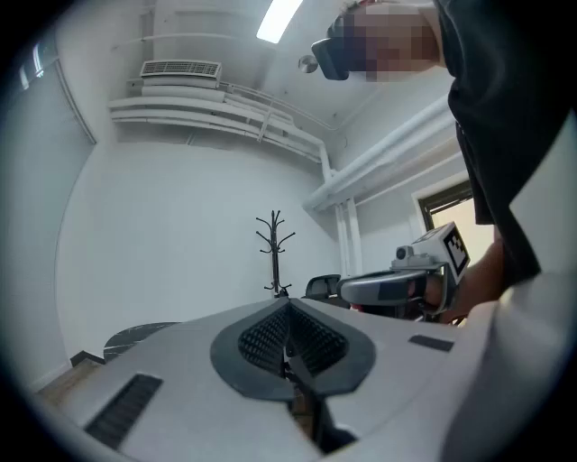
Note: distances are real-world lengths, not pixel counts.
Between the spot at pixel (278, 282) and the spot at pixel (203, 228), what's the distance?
Straight line: 92.1 cm.
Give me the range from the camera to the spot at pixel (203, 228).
The depth is 124.9 cm.
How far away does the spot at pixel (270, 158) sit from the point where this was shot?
About 184.7 cm.
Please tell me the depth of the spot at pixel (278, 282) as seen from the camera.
Depth: 122.4 cm.
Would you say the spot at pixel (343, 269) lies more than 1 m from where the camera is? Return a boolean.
True
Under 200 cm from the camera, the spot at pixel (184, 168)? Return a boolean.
True
